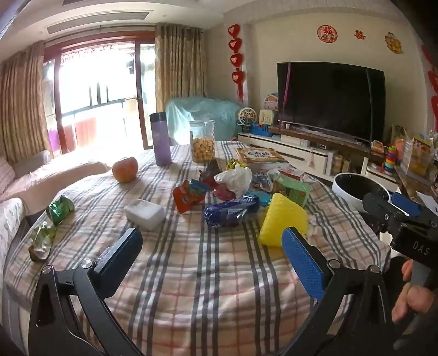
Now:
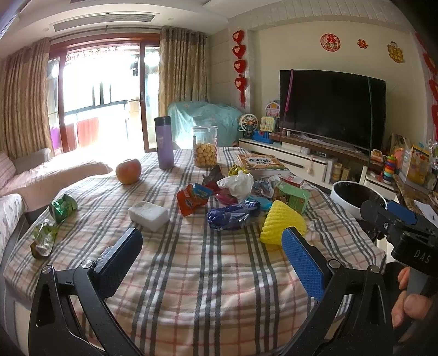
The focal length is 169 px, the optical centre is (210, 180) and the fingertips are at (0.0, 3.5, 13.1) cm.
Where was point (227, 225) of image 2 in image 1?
[224, 222]
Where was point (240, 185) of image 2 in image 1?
[238, 179]
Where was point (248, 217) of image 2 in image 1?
[246, 212]
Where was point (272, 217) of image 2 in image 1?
[272, 213]
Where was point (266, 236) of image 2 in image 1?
[265, 236]
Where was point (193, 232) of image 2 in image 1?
[190, 230]
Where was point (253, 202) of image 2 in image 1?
[252, 196]
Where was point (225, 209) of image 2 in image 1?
[222, 205]
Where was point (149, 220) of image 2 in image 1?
[145, 219]
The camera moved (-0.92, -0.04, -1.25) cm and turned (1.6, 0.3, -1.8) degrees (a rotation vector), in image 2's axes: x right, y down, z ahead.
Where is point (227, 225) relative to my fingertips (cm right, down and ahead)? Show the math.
Match in image 1: (224, 222)
Lens distortion: small
Without the rotation = (224, 222) rotated by (-1.6, -0.3, 1.8) degrees = (222, 227)
Shift in x = 222 - 227 = -5 px, too small to triangulate
Depth by eye: about 29.6 cm
Right of the camera: about 2.9 cm
Down from the camera: about 8.2 cm
Offset = (right, down, depth) - fingertips = (2.9, 8.2, 29.6) - (0.0, 3.5, 13.1) = (2.9, 4.7, 16.5) cm
Between the fingers? no
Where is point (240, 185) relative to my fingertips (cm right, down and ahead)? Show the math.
Match in image 1: (238, 179)
Lens distortion: small
Without the rotation = (238, 179) rotated by (-1.6, -0.3, 1.8) degrees = (237, 185)
Shift in x = 237 - 240 = -3 px, too small to triangulate
Depth by eye: about 36.7 cm
Right of the camera = (x - centre x) * depth / focal length = (240 - 210) * 36.7 / 169 = 6.5 cm
Down from the camera = (y - centre y) * depth / focal length = (185 - 180) * 36.7 / 169 = 1.1 cm
Offset = (right, down, depth) - fingertips = (6.5, 1.1, 36.7) - (0.0, 3.5, 13.1) = (6.5, -2.4, 23.6) cm
Between the fingers? no
